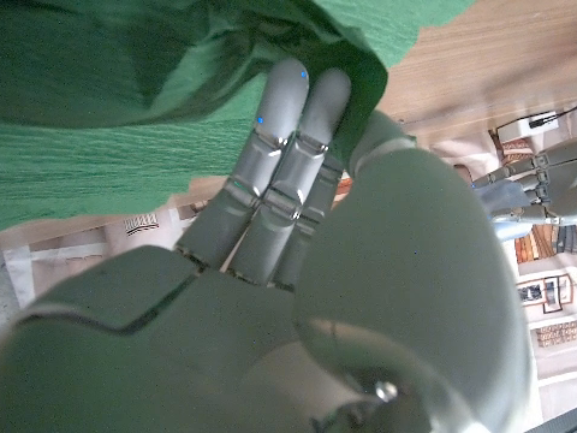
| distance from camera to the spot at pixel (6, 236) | 49.6 cm. |
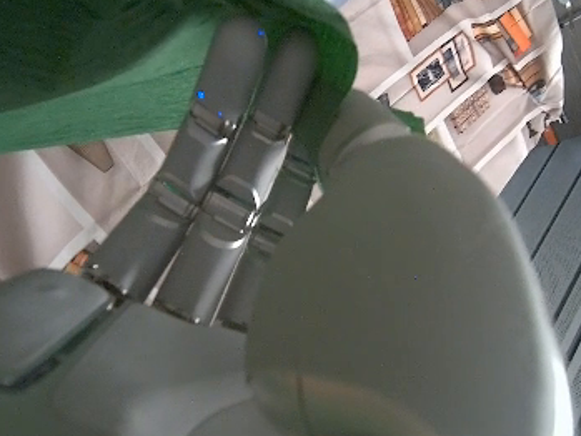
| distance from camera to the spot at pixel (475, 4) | 93.0 cm. |
